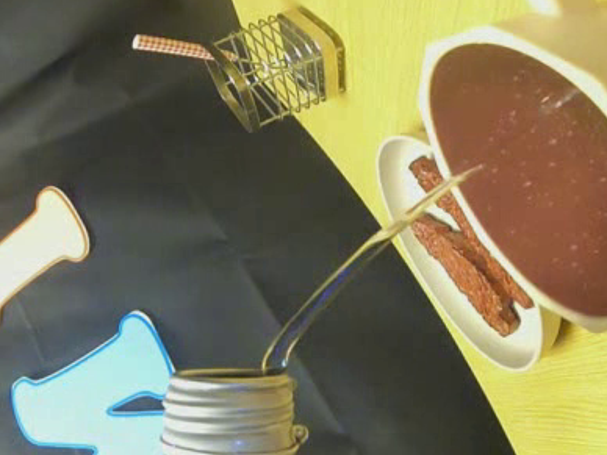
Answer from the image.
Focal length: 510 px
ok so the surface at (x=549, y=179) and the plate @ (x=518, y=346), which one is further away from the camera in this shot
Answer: plate @ (x=518, y=346)
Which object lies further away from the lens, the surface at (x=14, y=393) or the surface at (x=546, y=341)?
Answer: surface at (x=14, y=393)
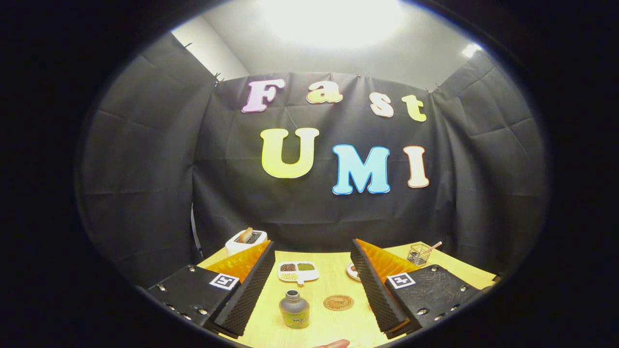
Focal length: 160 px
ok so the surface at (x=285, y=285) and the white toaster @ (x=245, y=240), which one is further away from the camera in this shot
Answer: white toaster @ (x=245, y=240)
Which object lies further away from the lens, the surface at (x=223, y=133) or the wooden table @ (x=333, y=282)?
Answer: surface at (x=223, y=133)
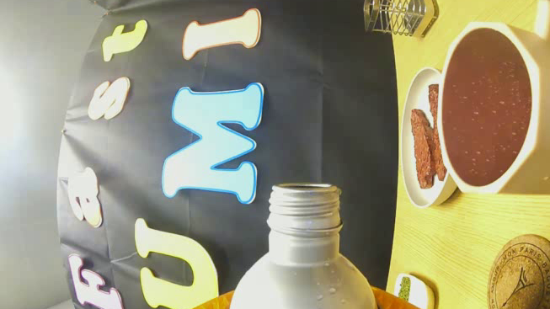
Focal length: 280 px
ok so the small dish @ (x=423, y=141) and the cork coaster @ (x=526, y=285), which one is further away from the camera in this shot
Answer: small dish
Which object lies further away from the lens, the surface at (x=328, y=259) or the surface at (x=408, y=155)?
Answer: surface at (x=408, y=155)
